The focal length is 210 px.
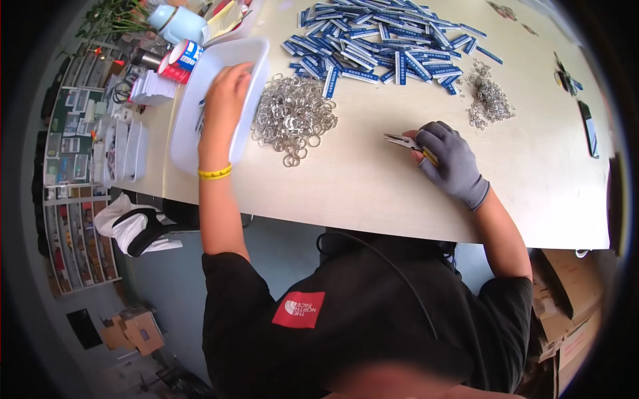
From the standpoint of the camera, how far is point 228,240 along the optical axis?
0.327m

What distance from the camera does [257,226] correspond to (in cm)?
123.2

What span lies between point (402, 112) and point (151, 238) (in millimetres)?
1032

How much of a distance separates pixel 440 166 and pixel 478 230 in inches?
6.08

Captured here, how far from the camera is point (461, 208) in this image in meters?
0.287

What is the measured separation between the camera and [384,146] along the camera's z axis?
338 millimetres

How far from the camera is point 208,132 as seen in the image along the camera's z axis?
0.870 ft

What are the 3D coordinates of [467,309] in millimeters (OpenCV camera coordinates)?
(212, 142, 188)

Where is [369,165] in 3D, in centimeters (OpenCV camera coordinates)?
(10.4, -6.9, 35.1)

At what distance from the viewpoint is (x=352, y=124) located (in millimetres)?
354

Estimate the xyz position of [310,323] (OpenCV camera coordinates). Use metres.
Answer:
(0.000, 0.142, 0.215)

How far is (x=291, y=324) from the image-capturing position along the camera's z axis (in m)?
0.219

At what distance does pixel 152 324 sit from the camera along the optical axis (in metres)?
2.033

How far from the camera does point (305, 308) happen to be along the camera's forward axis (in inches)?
9.65
